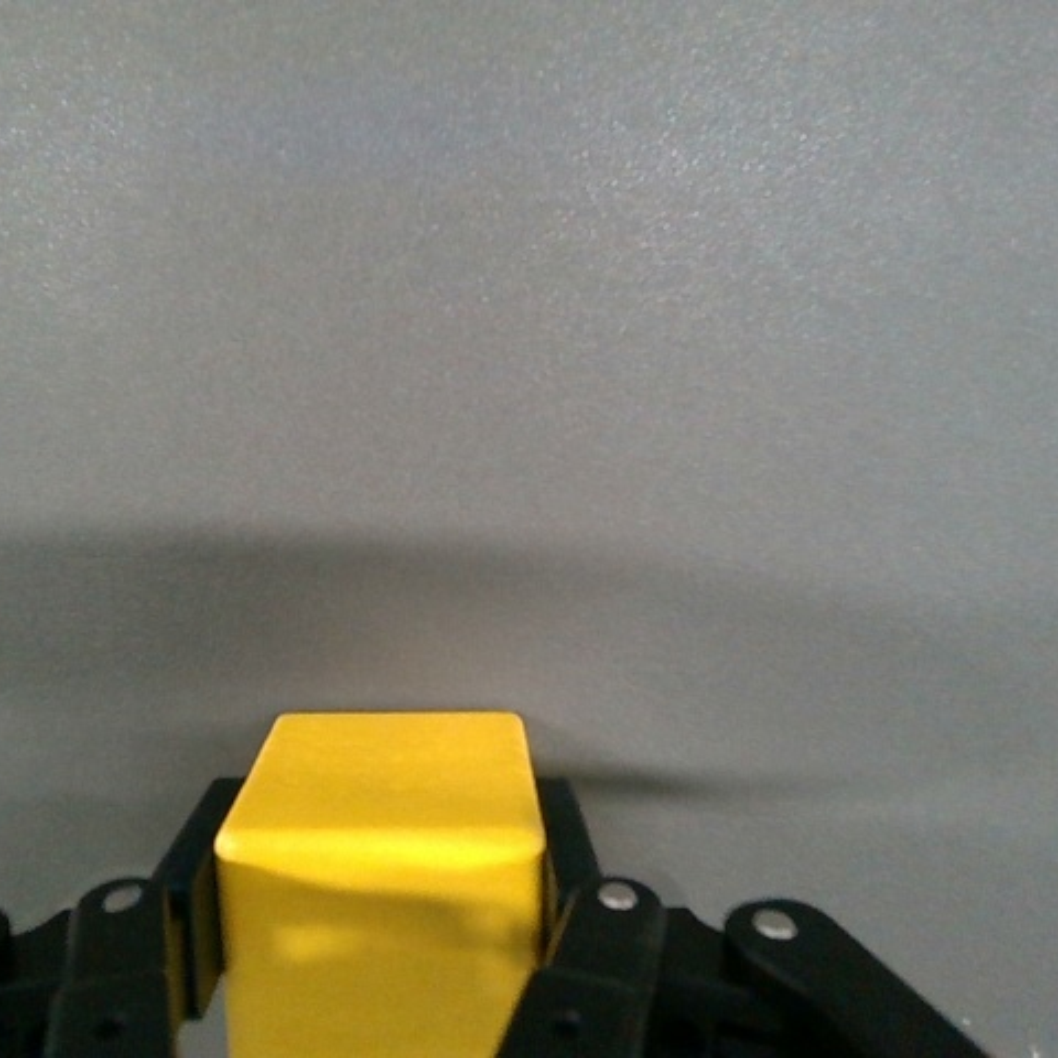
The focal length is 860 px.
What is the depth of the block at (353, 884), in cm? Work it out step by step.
Real size: about 4.9 cm
Edge pixels: (219, 884), (547, 884)
Apparent size = 547 - 219 = 328 px
Distance from the camera = focal length * real size / apparent size = 860 * 4.9 / 328 = 12.8 cm
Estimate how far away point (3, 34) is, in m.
0.156
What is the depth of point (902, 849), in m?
0.176
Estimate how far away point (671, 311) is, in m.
0.160
